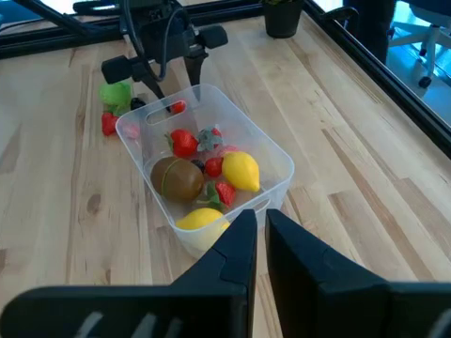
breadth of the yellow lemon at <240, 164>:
4.1cm
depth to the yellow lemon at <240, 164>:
33.1cm
